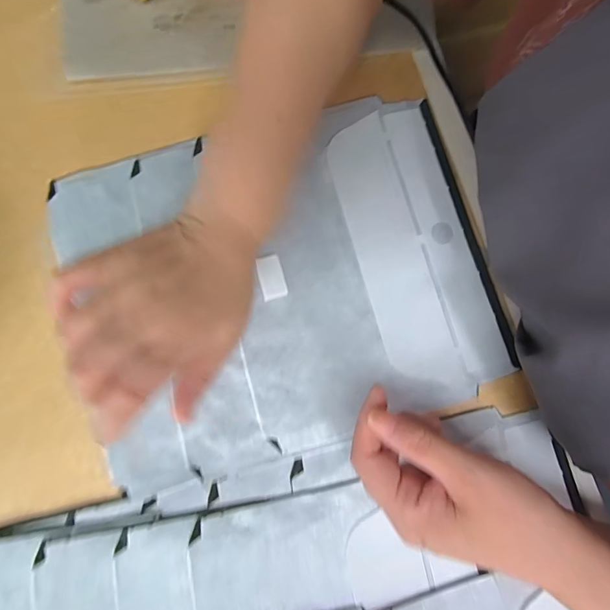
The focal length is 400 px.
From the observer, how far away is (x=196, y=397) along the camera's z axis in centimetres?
22.7

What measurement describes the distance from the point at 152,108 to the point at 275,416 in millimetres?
261

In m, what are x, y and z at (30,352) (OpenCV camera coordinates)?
(-0.203, 0.036, 0.302)

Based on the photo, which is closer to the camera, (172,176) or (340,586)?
(340,586)

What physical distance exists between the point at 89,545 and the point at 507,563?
26.1 cm

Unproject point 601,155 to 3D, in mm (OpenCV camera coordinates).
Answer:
(143, -72, 188)

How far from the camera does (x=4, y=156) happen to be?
0.33 metres

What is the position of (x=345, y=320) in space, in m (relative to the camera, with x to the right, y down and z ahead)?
(0.032, 0.012, 0.302)

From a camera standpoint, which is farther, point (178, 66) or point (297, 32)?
point (178, 66)

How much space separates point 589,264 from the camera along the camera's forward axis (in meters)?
0.20

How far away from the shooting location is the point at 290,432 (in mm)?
293

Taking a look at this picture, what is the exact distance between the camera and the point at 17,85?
0.34 metres

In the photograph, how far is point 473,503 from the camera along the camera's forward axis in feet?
0.65

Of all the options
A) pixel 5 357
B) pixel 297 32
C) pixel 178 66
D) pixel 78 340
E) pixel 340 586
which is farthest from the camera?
pixel 178 66

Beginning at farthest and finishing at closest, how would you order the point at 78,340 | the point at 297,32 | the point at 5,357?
the point at 5,357 → the point at 297,32 → the point at 78,340

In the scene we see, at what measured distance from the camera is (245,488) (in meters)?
0.28

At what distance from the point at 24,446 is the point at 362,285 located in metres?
0.28

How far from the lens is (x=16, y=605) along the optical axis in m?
0.27

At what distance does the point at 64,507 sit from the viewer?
285mm

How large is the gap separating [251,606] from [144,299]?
0.702 ft

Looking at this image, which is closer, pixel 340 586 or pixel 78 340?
pixel 78 340

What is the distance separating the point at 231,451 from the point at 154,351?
11.8cm

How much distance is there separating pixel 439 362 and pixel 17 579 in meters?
0.33
